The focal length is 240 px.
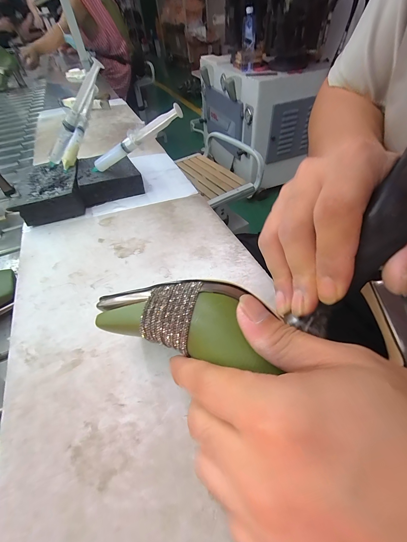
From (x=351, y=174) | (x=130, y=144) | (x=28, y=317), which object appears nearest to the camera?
(x=351, y=174)

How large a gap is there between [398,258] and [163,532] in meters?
0.195

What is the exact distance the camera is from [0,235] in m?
0.414

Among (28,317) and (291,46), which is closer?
(28,317)

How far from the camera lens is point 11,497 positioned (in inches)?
5.79

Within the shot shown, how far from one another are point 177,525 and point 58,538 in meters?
0.066

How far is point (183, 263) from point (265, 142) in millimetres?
1353

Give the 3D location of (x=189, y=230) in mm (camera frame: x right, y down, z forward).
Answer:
(-17, -52, 307)

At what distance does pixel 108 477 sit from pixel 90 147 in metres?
0.537

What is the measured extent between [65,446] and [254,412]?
0.489 ft

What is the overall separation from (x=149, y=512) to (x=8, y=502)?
0.087 meters

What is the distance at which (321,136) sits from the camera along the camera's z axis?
0.969ft

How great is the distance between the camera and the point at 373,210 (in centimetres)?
12.6

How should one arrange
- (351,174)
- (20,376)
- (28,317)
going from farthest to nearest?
(28,317) → (20,376) → (351,174)

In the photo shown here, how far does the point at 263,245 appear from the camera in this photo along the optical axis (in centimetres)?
17.3

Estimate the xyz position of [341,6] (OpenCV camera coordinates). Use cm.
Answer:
(60.9, -116.6, 105.5)

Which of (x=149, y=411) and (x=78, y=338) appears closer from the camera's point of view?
(x=149, y=411)

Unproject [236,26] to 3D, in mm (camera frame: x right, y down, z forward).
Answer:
(189, -1421, 1391)

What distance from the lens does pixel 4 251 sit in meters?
0.389

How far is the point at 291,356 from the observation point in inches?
4.50

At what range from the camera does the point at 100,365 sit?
0.650 feet

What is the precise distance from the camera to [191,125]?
8.324ft

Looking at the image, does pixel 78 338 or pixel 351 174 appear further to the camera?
pixel 78 338
